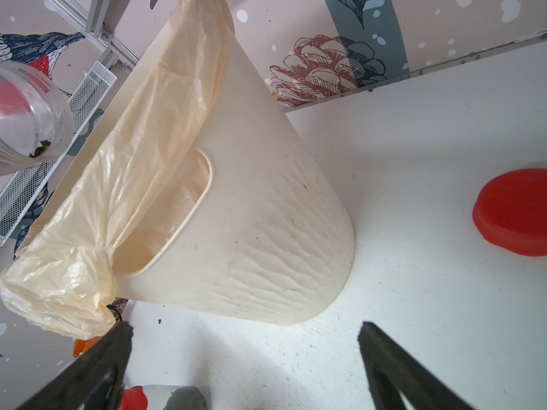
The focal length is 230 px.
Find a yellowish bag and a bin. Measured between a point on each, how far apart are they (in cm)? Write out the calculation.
Yellowish bag: at (126, 177), depth: about 11.0 cm
Bin: at (251, 213), depth: about 16.6 cm
Difference in the image plane: about 6.4 cm
Depth difference = 16.6 - 11.0 = 5.6 cm
Total distance = sqrt(difference in the image plane^2 + depth difference^2) = sqrt(6.4^2 + 5.6^2) = 8.5 cm
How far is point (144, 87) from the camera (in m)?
0.11
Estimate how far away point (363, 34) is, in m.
0.39
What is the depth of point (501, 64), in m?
0.29
